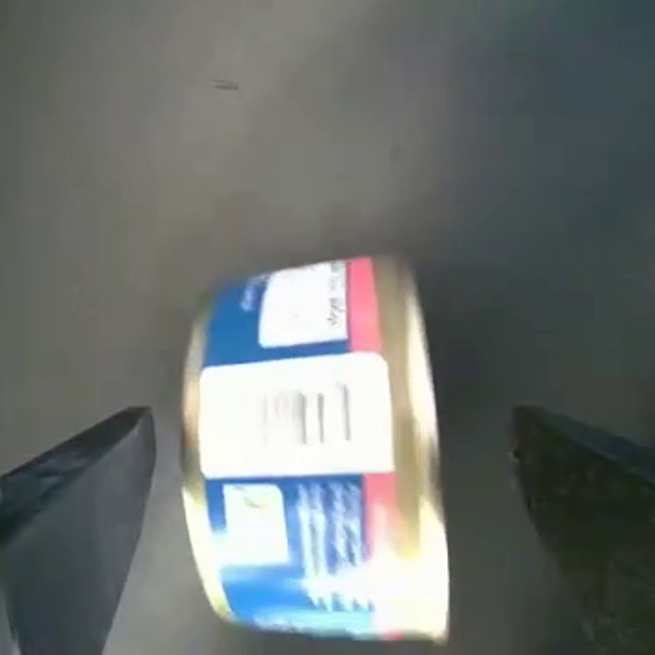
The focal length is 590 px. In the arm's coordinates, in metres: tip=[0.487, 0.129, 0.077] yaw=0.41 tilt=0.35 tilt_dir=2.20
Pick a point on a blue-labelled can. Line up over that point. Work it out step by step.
Blue-labelled can: at (310, 446)
Where the gripper would land: (338, 428)
Offset right in the picture: about -0.005 m
Offset up in the picture: about -0.003 m
Picture right, in the arm's axes = (cos(yaw), sin(yaw)) = (cos(0.41), sin(0.41)) = (0.917, 0.399)
Picture up, in the arm's axes = (-sin(yaw), cos(yaw)) = (-0.399, 0.917)
Move = offset right * picture right + offset up * picture up = -0.005 * (0.917, 0.399) + (-0.003) * (-0.399, 0.917) = (-0.003, -0.005) m
Target = tip + move = (0.487, 0.129) + (-0.003, -0.005) = (0.484, 0.124) m
Distance to move = sqrt((-0.003)^2 + (-0.005)^2) = 0.006 m
Lined up before the move (within 0.02 m)? 0.006 < 0.02, so yes
